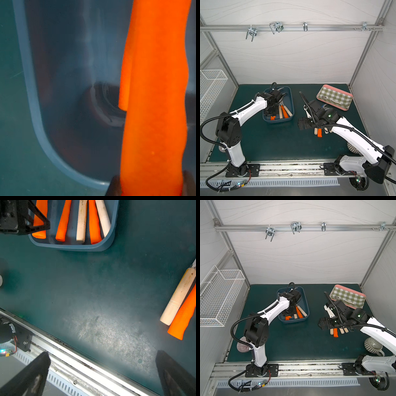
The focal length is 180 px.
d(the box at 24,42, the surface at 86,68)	7.3 cm
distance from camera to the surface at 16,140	25.4 cm
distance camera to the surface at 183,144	7.4 cm
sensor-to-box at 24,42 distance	12.8 cm
